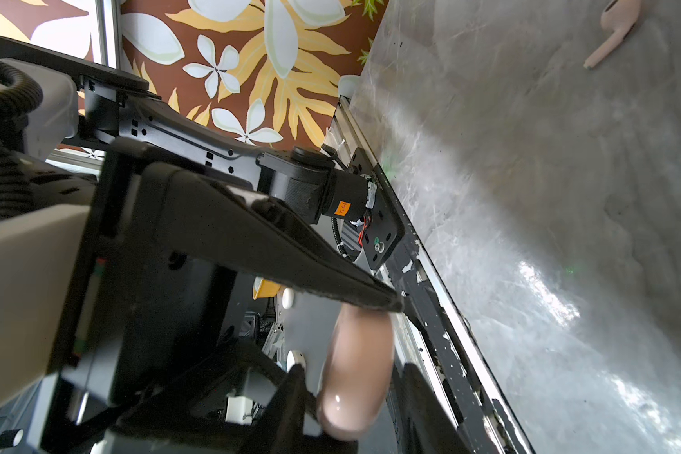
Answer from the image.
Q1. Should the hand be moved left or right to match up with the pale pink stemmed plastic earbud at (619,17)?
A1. right

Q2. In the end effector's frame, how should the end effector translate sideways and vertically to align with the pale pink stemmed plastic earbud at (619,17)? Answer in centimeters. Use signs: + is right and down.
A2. (14.9, -12.1)

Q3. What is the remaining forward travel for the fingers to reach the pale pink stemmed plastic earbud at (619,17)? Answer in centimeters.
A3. 11.7

